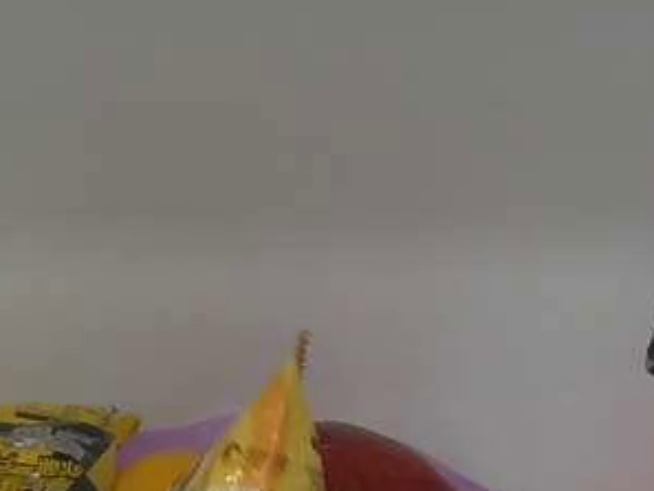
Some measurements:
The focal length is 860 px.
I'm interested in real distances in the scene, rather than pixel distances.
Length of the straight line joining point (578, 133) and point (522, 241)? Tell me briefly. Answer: Point (578, 133) and point (522, 241) are 0.056 meters apart.
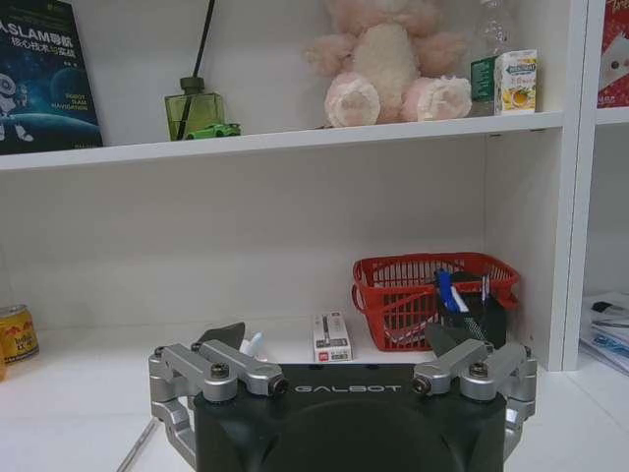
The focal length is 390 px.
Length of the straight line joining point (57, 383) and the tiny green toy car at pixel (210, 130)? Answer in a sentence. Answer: Point (57, 383) and the tiny green toy car at pixel (210, 130) are 0.459 meters apart.
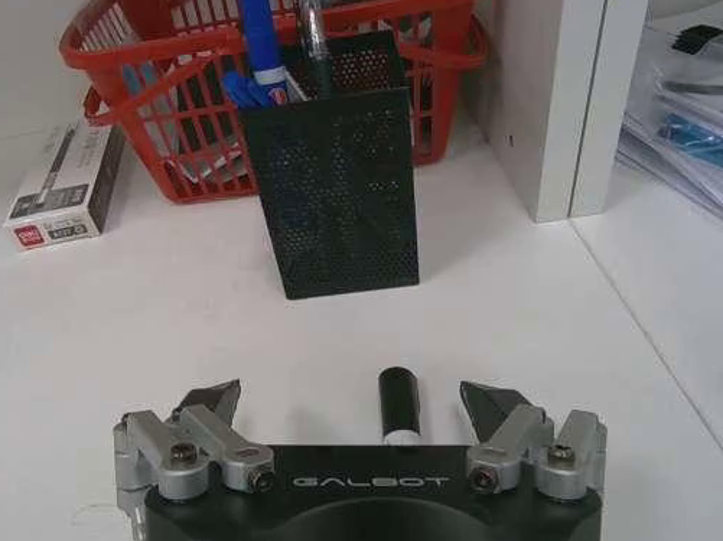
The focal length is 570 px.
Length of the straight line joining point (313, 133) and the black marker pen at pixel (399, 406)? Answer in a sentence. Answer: Point (313, 133) and the black marker pen at pixel (399, 406) are 0.118 meters apart.
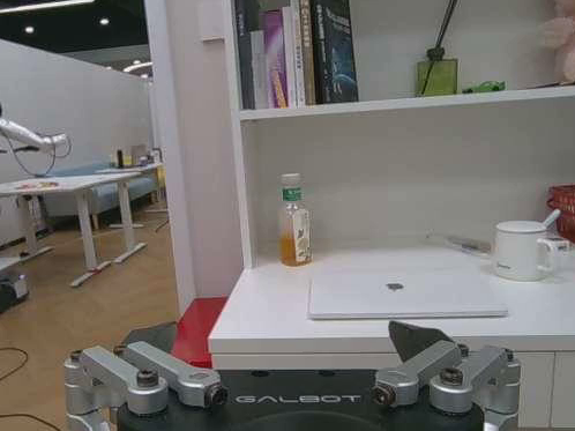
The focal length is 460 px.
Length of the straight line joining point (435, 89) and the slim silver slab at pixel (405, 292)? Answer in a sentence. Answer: Point (435, 89) and the slim silver slab at pixel (405, 292) are 0.516 meters apart.
